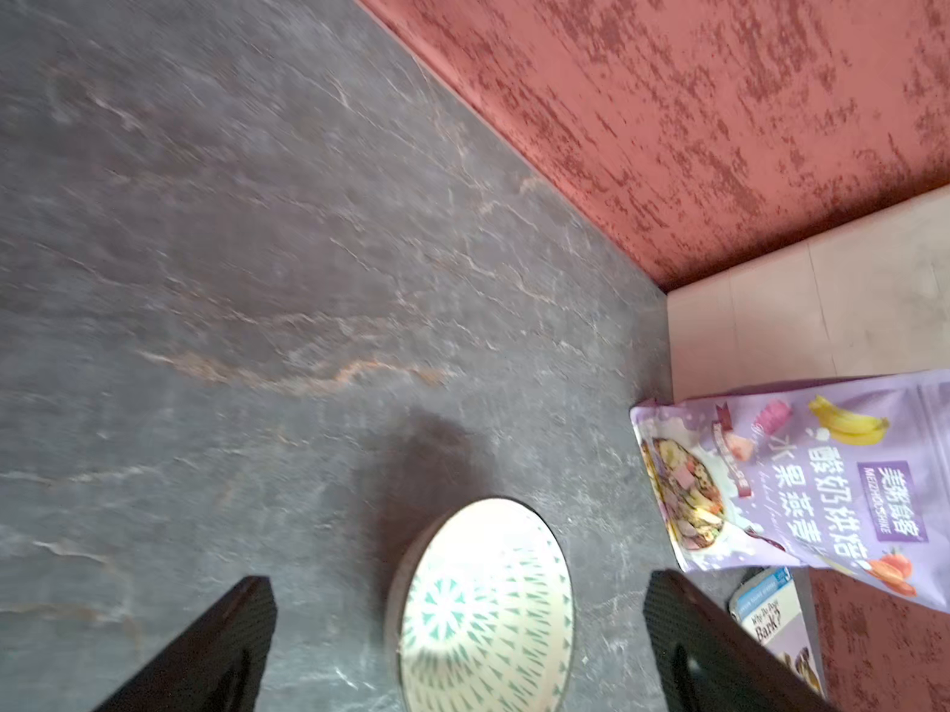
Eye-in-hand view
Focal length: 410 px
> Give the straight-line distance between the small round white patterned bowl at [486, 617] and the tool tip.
Approximately 19.3 centimeters.
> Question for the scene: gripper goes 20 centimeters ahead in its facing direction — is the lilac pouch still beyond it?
No.
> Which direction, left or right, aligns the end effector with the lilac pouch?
Right.
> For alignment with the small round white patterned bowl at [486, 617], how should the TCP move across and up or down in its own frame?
Right by 1.7 centimeters / down by 16.4 centimeters.
